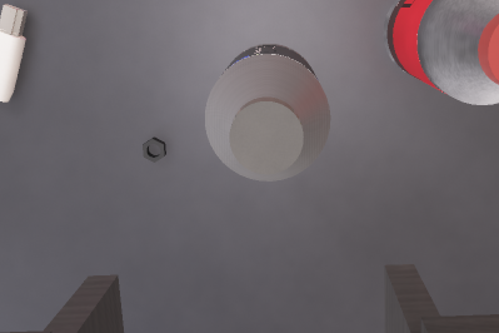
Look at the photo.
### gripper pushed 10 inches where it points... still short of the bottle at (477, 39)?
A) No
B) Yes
A)

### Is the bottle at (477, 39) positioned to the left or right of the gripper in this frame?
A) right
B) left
A)

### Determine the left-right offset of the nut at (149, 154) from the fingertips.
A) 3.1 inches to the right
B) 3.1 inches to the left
B)

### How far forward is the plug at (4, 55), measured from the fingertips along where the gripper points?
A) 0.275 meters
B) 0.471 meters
A)

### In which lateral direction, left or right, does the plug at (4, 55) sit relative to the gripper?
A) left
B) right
A)

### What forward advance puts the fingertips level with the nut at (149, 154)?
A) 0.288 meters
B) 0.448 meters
A)

